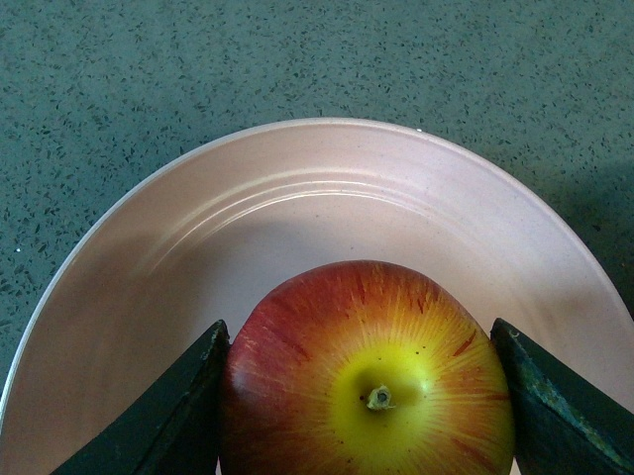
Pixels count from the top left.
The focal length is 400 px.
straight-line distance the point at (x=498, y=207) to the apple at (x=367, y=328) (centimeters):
9.5
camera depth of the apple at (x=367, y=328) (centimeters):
8.0
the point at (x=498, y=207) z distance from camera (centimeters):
14.9
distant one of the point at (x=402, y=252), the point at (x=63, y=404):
point at (x=402, y=252)
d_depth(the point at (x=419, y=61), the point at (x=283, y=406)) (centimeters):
12.9
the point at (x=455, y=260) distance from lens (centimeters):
15.8
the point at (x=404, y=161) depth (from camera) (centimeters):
15.4
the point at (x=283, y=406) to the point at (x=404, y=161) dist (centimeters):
10.9
